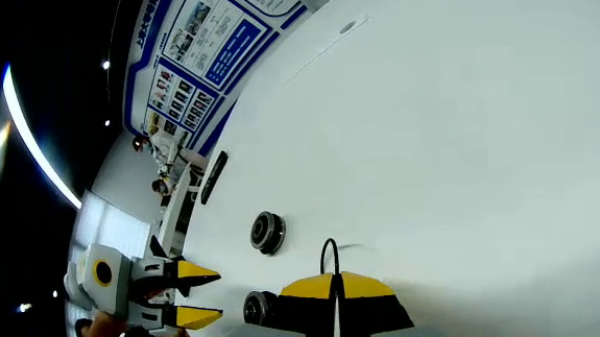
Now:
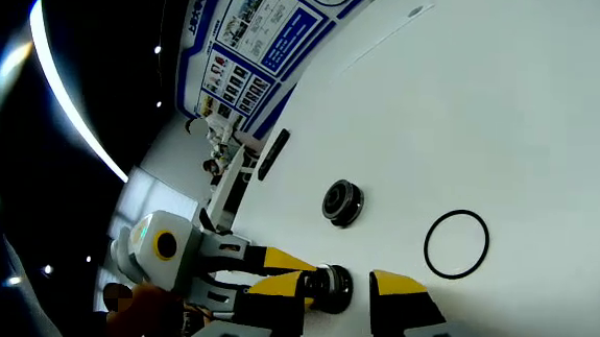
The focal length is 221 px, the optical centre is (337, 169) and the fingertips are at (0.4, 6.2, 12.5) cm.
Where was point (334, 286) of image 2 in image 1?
[264, 310]
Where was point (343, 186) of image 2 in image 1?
[266, 217]
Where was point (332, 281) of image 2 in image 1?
[262, 306]
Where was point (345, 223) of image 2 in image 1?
[272, 251]
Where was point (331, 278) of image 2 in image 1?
[261, 303]
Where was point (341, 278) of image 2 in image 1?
[269, 303]
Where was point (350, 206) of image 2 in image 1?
[273, 235]
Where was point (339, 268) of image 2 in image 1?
[268, 294]
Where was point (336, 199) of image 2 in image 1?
[260, 231]
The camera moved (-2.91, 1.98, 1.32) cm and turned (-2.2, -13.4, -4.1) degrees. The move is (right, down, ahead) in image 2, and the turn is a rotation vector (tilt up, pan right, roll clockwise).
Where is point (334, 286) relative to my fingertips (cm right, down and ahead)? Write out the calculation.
In image 1: (264, 310)
Lens distortion: too large to triangulate
Depth by eye ~ 15.0 cm
Right of the camera ~ -0.2 cm
Down from the camera ~ 8.8 cm
From the fingertips = (right, down, depth) - fingertips = (-0.2, 8.8, 15.0) - (0.4, 6.2, 12.5) = (-0.6, 2.6, 2.5) cm
Would closing now pinch that exact spot? no
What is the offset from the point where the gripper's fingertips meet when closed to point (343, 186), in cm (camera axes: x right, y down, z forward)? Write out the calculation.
In image 1: (266, 217)
Lens distortion: too large to triangulate
Depth by eye ~ 20.6 cm
Right of the camera = (x - centre x) * depth / focal length = (343 - 337) * 20.6 / 221 = 0.6 cm
Down from the camera = (y - centre y) * depth / focal length = (186 - 169) * 20.6 / 221 = 1.6 cm
From the fingertips = (right, down, depth) - fingertips = (0.6, 1.6, 20.6) - (0.4, 6.2, 12.5) = (0.2, -4.6, 8.1) cm
Would closing now pinch that exact spot? no
